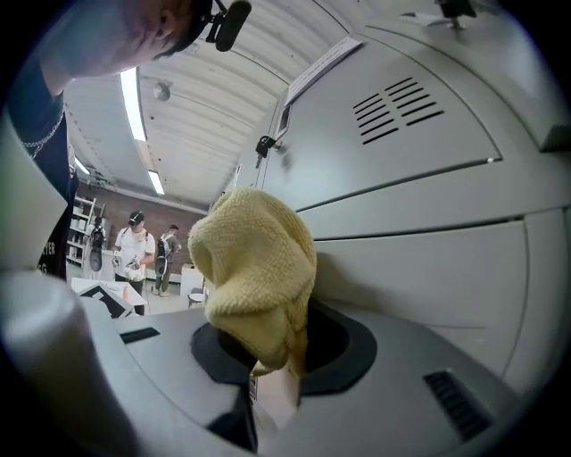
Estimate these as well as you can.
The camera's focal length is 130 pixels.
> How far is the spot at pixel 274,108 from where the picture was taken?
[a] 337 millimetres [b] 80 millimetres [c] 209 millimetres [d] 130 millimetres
[a]
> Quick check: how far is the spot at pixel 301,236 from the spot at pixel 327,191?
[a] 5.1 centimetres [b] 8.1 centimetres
[a]
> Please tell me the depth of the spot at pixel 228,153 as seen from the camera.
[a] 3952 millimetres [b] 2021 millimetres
[b]
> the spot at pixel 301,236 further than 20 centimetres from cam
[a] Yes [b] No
[b]
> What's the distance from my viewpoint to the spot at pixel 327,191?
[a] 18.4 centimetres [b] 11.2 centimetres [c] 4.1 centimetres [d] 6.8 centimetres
[b]
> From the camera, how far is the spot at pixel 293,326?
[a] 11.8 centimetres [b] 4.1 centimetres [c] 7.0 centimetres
[c]
